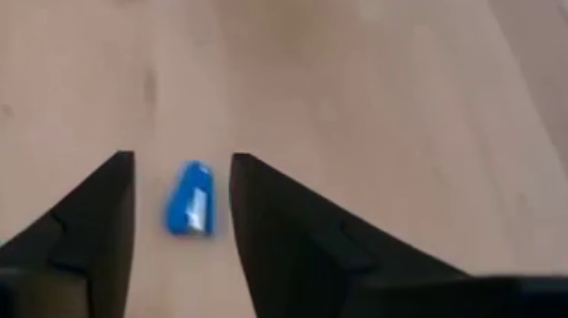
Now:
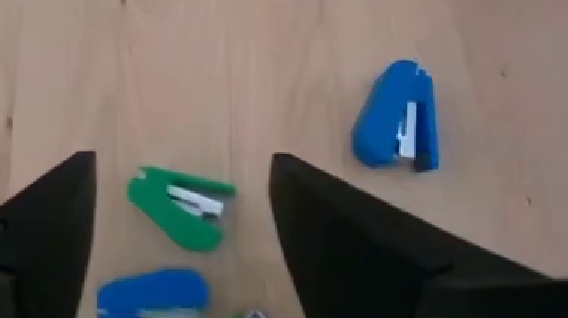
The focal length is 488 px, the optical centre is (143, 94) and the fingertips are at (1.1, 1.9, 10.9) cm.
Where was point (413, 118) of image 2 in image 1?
[203, 202]
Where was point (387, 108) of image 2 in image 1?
[185, 194]
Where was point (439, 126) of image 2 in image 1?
[218, 208]
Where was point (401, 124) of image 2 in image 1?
[190, 205]
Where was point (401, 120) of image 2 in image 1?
[191, 202]
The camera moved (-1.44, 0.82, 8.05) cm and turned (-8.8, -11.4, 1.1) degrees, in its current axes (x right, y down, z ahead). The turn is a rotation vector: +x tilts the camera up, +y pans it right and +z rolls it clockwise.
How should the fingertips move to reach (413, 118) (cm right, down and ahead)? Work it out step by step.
In image 1: (203, 202)
Lens distortion: small
Corrected for the turn = (203, 202) rotated by (8.8, 11.4, -1.1) degrees = (305, 126)
Disparity in x = 305 − 413 = -108 px
Pixels from centre = 305 − 143 = 162 px
Depth = (focal length × move right − pixels from centre × move ahead) / disparity = (488 × (-1.44) − 162 × 8.05) / (-108) = (-702.72 − 1304.1) / (-108) = -2006.82 / (-108) = 18.6 cm
Right of the camera = (x − centre x) × depth / focal length = (413 − 143) × 18.6 / 488 = 10.3 cm
Down from the camera = (y − centre y) × depth / focal length = (118 − 94) × 18.6 / 488 = 0.9 cm
From the fingertips = (right, down, depth) − fingertips = (10.3, 0.9, 18.6) − (1.1, 1.9, 10.9) = (9.2, -1.0, 7.7) cm
If I closed now, would that point be between the fingertips? no
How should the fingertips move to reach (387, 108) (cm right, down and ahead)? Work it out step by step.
In image 1: (185, 194)
Lens distortion: small
Corrected for the turn = (185, 194) rotated by (8.8, 11.4, -1.1) degrees = (285, 118)
Disparity in x = 285 − 387 = -102 px
Pixels from centre = 285 − 143 = 142 px
Depth = (focal length × move right − pixels from centre × move ahead) / disparity = (488 × (-1.44) − 142 × 8.05) / (-102) = (-702.72 − 1143.1) / (-102) = -1845.82 / (-102) = 18.1 cm
Right of the camera = (x − centre x) × depth / focal length = (387 − 143) × 18.1 / 488 = 9.1 cm
Down from the camera = (y − centre y) × depth / focal length = (108 − 94) × 18.1 / 488 = 0.5 cm
From the fingertips = (right, down, depth) − fingertips = (9.1, 0.5, 18.1) − (1.1, 1.9, 10.9) = (8.0, -1.4, 7.2) cm
If I closed now, would that point be between the fingertips? no
